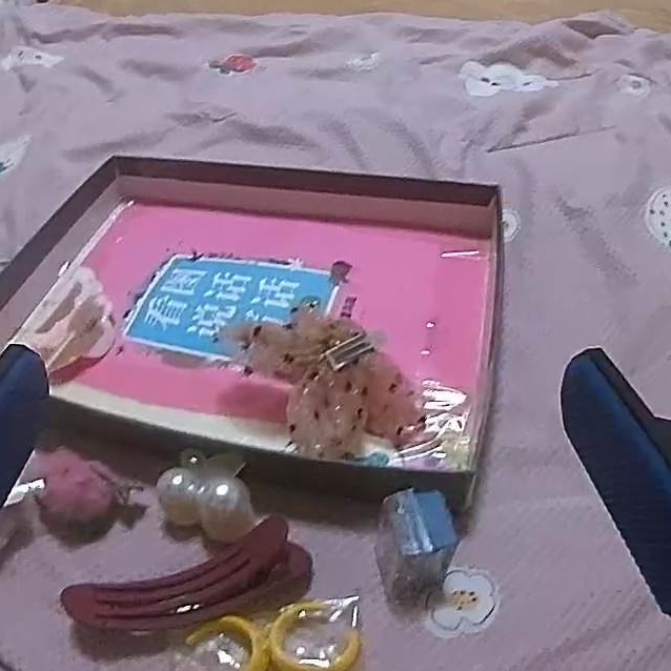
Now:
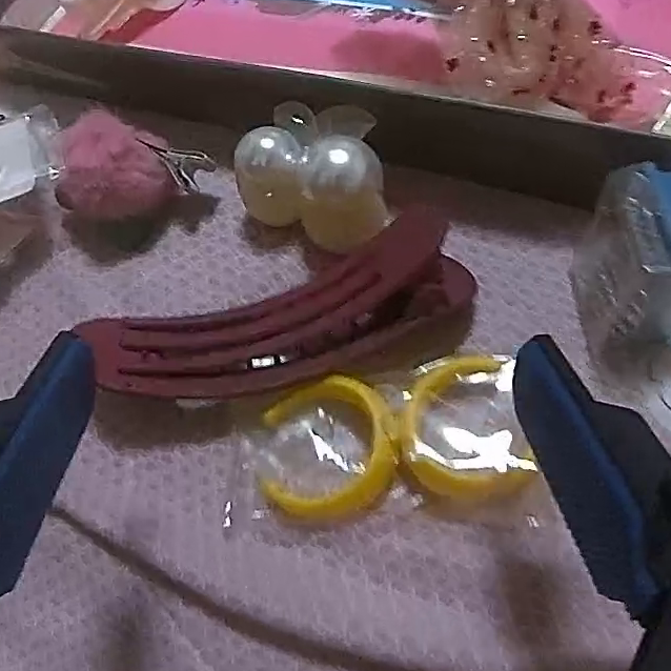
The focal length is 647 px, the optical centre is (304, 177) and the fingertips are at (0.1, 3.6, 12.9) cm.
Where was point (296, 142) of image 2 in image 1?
[195, 478]
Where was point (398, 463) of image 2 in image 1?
[268, 662]
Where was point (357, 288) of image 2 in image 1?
[238, 565]
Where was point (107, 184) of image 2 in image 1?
[76, 501]
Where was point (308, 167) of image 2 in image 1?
[203, 495]
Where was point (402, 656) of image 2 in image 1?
out of view
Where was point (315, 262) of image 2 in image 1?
[212, 548]
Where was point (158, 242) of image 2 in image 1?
[108, 533]
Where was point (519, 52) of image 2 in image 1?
[335, 418]
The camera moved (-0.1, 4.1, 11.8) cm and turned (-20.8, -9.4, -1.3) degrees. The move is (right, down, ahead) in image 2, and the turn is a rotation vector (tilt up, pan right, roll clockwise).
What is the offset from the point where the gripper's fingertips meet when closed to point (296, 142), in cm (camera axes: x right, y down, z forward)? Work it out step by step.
In image 1: (195, 478)
Lens distortion: too large to triangulate
Depth ≈ 18.4 cm
Right of the camera = (x − centre x) × depth ÷ focal length = (296 − 304) × 18.4 ÷ 647 = -0.2 cm
Down from the camera = (y − centre y) × depth ÷ focal length = (142 − 177) × 18.4 ÷ 647 = -1.0 cm
From the fingertips = (right, down, depth) − fingertips = (-0.2, -1.0, 18.4) − (0.1, 3.6, 12.9) = (-0.3, -4.6, 5.5) cm
Would closing now pinch that exact spot? no
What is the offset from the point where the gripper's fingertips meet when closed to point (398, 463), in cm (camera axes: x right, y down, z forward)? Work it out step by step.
In image 1: (268, 662)
Lens distortion: too large to triangulate
Depth ≈ 14.2 cm
Right of the camera ≈ 2.2 cm
Down from the camera ≈ 6.8 cm
From the fingertips = (right, down, depth) − fingertips = (2.2, 6.8, 14.2) − (0.1, 3.6, 12.9) = (2.1, 3.2, 1.3) cm
Would closing now pinch that exact spot? no
